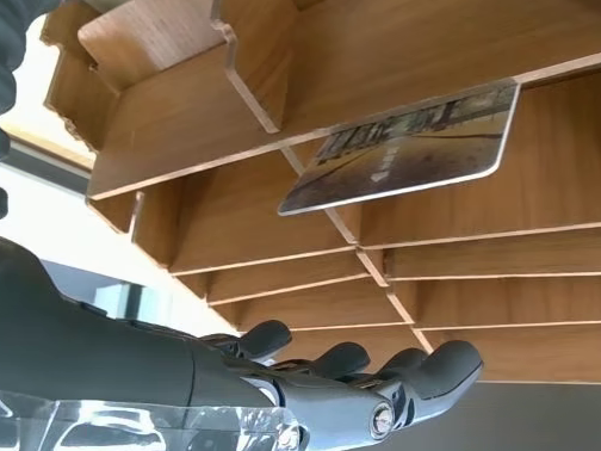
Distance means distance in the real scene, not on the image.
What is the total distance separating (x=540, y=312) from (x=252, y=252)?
119 mm

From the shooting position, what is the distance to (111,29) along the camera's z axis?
0.701 ft

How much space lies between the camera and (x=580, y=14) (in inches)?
4.46

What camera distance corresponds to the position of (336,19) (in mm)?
167

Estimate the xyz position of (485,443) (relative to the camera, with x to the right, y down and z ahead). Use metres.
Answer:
(0.122, 0.144, 0.324)

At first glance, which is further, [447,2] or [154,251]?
[154,251]

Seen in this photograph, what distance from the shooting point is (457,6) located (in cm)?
13.8

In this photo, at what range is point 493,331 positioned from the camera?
222 mm

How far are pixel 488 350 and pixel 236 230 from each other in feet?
0.41

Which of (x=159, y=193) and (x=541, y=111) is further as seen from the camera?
(x=159, y=193)

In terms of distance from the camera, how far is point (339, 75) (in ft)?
0.51

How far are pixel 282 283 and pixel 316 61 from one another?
4.07 inches

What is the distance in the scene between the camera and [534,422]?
12.40 inches

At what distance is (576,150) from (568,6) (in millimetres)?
52

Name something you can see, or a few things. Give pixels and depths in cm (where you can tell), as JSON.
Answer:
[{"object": "organizer", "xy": [516, 37], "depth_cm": 12.2}, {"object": "card", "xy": [403, 147]}]

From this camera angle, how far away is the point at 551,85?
0.547ft

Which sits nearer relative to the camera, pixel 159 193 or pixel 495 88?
pixel 495 88

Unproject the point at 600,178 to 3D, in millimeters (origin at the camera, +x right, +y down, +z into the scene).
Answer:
(90, -14, 145)
